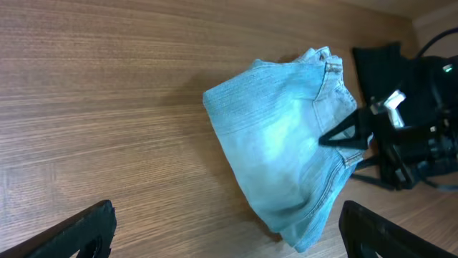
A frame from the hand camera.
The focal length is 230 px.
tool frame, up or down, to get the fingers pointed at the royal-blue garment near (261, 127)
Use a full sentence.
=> For pointing at the royal-blue garment near (261, 127), the required vertical shift in gripper coordinates is down.
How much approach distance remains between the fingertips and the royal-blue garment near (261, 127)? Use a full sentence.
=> To be level with the royal-blue garment near (261, 127), the gripper must still advance 0.178 m.
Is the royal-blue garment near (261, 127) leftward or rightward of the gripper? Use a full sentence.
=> With the gripper as reference, the royal-blue garment near (261, 127) sits to the right.
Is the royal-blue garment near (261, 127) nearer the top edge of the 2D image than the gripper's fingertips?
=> Yes.
